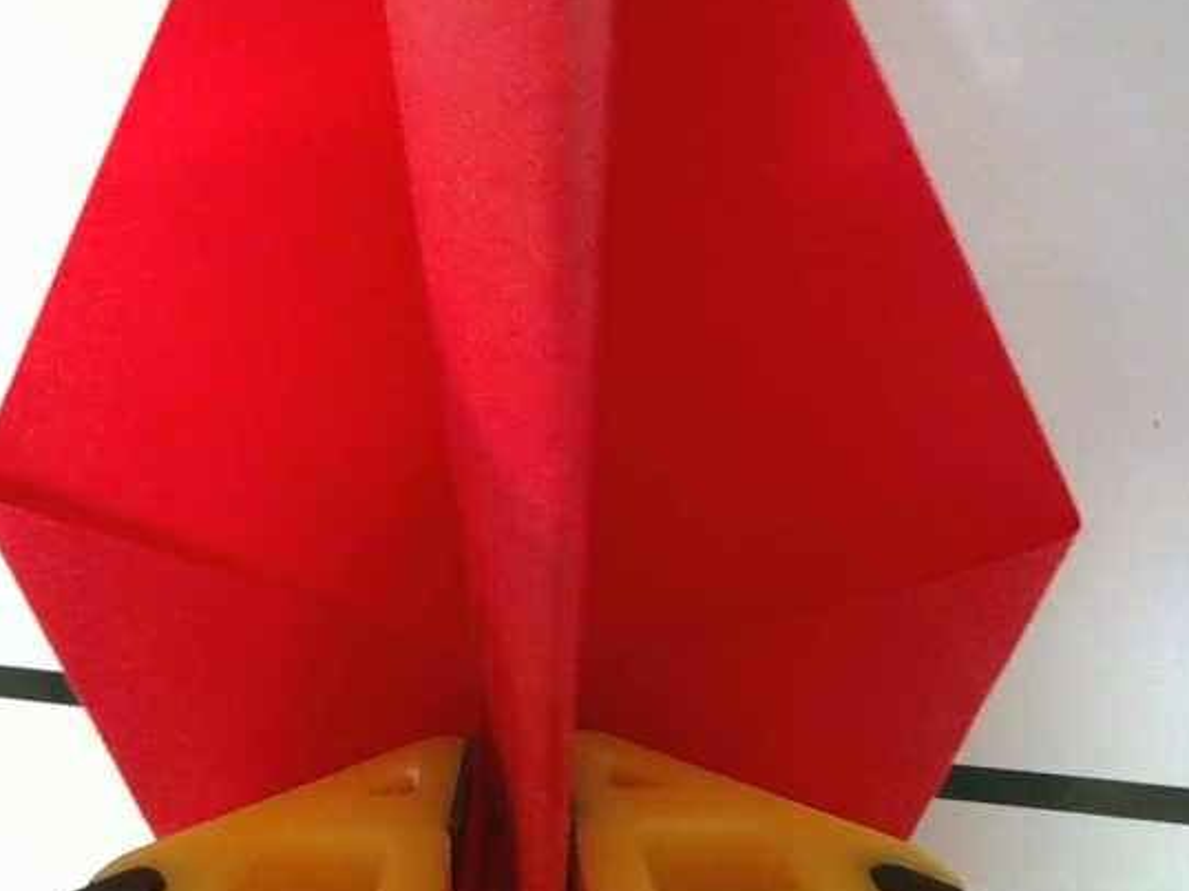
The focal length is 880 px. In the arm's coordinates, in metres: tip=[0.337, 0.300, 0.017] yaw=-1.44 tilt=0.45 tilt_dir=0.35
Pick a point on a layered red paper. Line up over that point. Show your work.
Layered red paper: pixel (392, 292)
Spot straight below the gripper: (511, 778)
Error right in the picture ~ -0.011 m
Error up in the picture ~ 0.051 m
Picture right, in the arm's axes = (cos(yaw), sin(yaw)) = (cos(-1.44), sin(-1.44)) = (0.130, -0.991)
Picture up, in the arm's axes = (-sin(yaw), cos(yaw)) = (0.991, 0.130)
Move = error right * picture right + error up * picture up = -0.011 * (0.130, -0.991) + 0.051 * (0.991, 0.130) = (0.049, 0.018) m
Goal = tip + move = (0.337, 0.300) + (0.049, 0.018) = (0.386, 0.318) m
Length of the move = sqrt(0.049**2 + 0.018**2) = 0.052 m
Lined up to begin with (within 0.02 m)? 0.052 >= 0.02, so no
